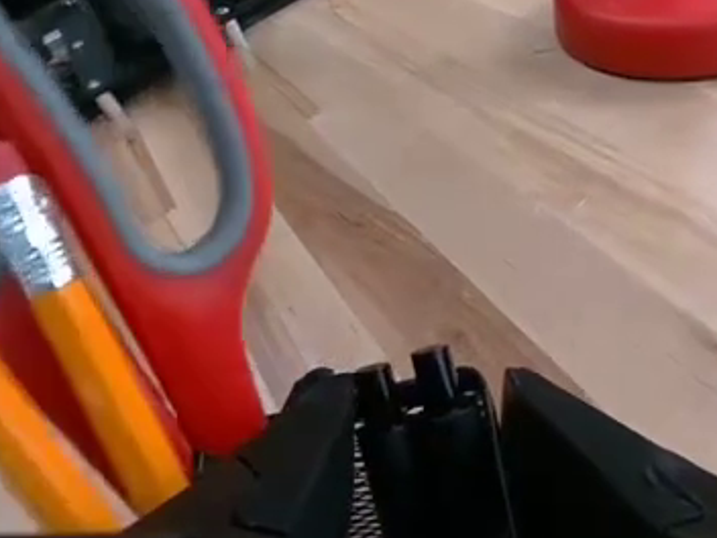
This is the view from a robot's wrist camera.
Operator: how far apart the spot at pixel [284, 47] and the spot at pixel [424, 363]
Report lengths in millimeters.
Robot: Roughly 408mm in a straight line.
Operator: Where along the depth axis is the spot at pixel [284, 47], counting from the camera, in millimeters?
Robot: The camera is 470mm from the spot at pixel [284, 47].
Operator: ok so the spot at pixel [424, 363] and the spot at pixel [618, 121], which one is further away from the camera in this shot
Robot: I'd go with the spot at pixel [618, 121].
